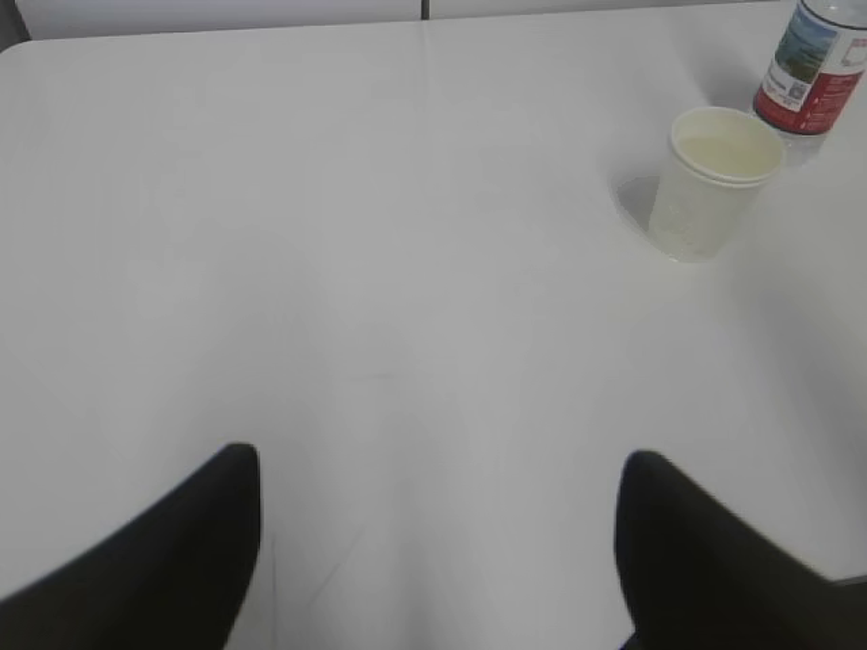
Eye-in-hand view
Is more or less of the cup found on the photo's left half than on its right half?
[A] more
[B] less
[B] less
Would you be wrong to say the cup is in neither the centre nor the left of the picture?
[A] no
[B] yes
[A] no
